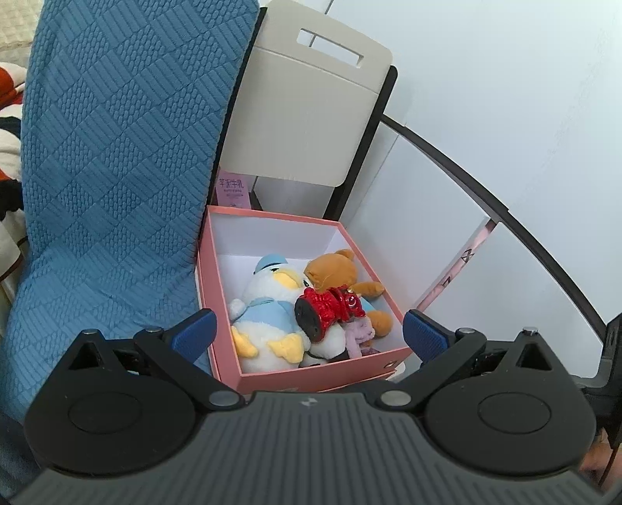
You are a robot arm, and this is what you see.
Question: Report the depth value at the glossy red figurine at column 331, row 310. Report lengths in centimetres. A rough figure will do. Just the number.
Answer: 44

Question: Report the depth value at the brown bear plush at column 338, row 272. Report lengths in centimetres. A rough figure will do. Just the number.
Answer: 56

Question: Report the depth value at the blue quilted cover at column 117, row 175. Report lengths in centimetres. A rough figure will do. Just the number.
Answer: 35

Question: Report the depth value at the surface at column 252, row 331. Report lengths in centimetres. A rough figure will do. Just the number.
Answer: 37

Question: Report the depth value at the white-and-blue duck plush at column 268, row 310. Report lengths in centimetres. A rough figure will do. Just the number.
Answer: 41

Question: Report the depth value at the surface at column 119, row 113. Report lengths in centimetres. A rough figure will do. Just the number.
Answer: 30

